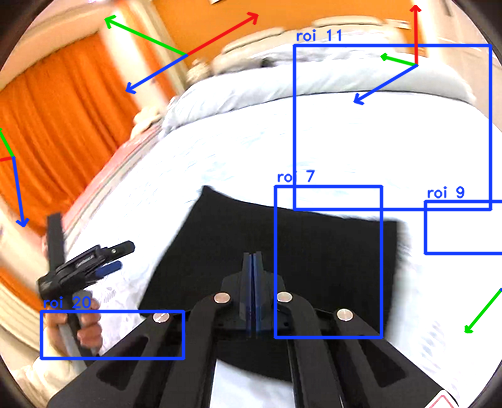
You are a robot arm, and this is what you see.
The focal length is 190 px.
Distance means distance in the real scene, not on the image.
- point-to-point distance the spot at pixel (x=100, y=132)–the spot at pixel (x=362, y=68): 260 centimeters
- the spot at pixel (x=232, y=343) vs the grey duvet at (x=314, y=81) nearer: the spot at pixel (x=232, y=343)
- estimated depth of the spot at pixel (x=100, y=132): 169 centimeters
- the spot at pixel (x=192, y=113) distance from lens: 104 centimeters
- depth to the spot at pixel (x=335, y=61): 62 centimeters
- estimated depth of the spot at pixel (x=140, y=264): 36 centimeters
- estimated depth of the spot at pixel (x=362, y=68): 54 centimeters
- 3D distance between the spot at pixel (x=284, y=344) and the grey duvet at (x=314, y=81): 89 centimeters
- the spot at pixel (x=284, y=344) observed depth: 17 centimeters
